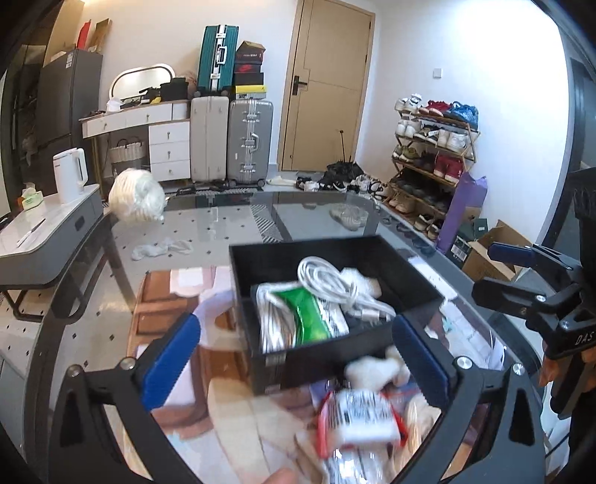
am i right that the surface at (362, 429) is further from camera than the surface at (205, 367)
Write 1 for yes and 0 for no. -> 0
Need to know the nearer one: the green packet or the surface at (222, 162). If something is missing from the image, reply "absent". -> the green packet
Any black box in view? Write 1 for yes and 0 for no. -> 1
Q: distance between the surface at (364, 358) and the surface at (246, 158)? -> 1.808 metres
